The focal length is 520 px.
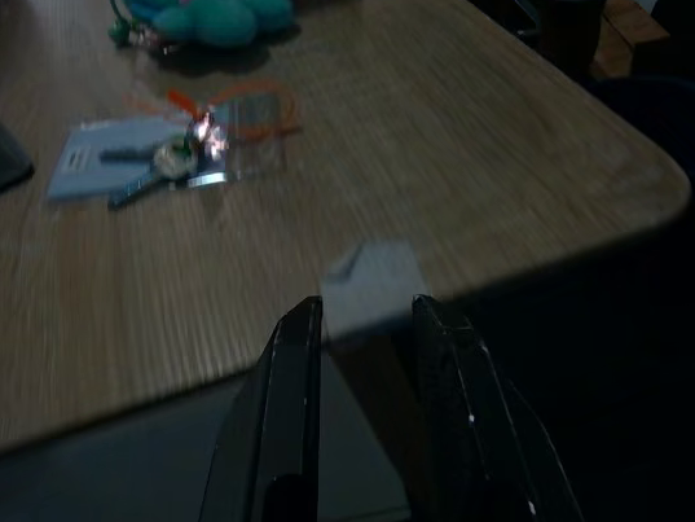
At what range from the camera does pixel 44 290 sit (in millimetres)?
180

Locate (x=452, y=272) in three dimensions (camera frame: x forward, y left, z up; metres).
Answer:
(0.155, -0.031, -0.004)

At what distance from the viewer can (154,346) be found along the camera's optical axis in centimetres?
16.0

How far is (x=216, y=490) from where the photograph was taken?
0.214 feet

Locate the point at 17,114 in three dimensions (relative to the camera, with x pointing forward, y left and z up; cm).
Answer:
(25.2, 16.8, 7.4)

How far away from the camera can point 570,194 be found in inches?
7.06

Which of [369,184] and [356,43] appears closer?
[369,184]

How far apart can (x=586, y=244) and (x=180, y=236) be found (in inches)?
5.50

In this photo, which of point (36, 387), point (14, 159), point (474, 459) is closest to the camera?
point (474, 459)

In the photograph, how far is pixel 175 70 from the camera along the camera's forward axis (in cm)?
27.5

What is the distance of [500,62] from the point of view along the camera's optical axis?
255mm

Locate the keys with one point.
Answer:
[162, 166]

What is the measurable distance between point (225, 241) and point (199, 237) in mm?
11

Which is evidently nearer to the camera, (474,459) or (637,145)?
(474,459)

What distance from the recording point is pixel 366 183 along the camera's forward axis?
0.20 metres

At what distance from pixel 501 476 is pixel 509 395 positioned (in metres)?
0.01

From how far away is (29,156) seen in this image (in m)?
0.23

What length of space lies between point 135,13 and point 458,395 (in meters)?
0.30
